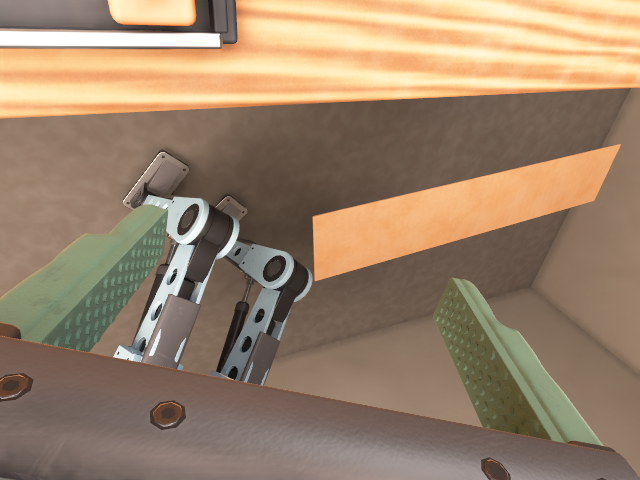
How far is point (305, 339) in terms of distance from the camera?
5.784 feet

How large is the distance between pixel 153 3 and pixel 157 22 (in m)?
0.010

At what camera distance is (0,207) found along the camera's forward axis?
988 millimetres

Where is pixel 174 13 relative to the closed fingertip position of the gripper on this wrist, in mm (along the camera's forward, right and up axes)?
(88, -86, 151)

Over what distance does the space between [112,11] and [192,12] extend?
0.046m

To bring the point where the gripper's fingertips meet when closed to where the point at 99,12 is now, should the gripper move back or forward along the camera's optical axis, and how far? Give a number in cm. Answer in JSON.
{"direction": "forward", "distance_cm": 10.9}

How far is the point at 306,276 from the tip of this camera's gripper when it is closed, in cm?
75.5

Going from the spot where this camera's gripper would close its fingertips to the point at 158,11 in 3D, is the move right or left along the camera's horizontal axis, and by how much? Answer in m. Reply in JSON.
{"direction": "left", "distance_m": 0.095}

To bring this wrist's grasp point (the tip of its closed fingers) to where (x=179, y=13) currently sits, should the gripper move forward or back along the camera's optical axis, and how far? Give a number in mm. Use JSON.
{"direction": "forward", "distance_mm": 89}

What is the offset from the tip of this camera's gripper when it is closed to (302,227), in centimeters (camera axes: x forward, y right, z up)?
(124.3, -5.9, 5.5)

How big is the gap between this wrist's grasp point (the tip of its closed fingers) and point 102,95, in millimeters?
251

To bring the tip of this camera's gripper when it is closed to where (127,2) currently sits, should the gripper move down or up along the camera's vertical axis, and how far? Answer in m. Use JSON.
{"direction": "up", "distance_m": 0.150}

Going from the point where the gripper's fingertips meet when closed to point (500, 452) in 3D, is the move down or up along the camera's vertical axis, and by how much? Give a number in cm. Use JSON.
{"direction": "down", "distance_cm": 2.5}

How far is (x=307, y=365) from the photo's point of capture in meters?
1.738

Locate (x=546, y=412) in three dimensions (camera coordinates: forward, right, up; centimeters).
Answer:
(9.6, 5.6, -4.3)

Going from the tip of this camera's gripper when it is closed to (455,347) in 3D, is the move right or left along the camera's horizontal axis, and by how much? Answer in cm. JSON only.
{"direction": "right", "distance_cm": 5.2}

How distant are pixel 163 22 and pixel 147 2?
13 millimetres

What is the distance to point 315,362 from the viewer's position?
69.07 inches

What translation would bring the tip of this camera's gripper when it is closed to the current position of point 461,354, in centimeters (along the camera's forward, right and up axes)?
(-2.0, 5.2, -2.9)

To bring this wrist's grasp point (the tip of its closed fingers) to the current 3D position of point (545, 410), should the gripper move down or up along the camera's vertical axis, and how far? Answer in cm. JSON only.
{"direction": "down", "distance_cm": 3.2}
